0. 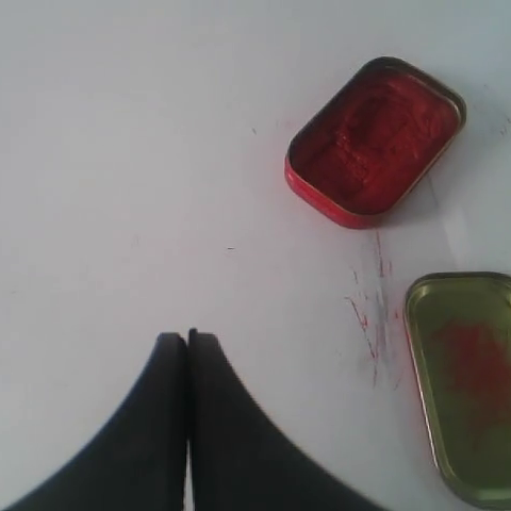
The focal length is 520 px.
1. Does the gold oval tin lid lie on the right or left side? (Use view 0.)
right
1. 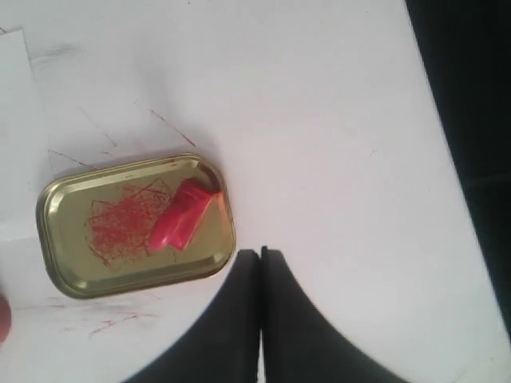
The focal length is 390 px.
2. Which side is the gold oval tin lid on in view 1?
left
